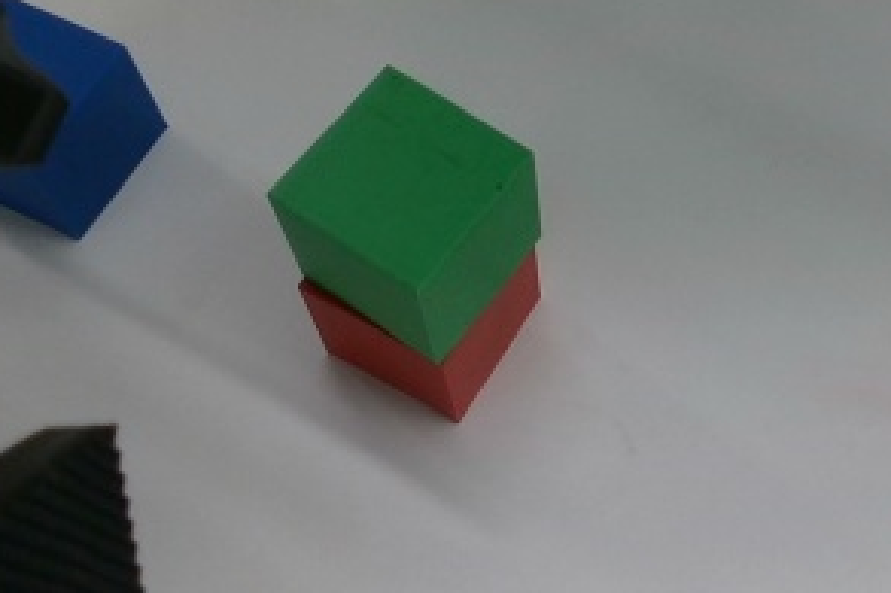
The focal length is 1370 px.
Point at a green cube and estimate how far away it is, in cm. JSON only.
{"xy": [405, 199], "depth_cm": 36.4}
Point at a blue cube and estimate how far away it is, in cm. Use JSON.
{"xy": [62, 190], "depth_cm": 44.8}
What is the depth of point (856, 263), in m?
0.471
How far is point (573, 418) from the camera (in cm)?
44.1
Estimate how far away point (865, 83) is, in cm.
50.9
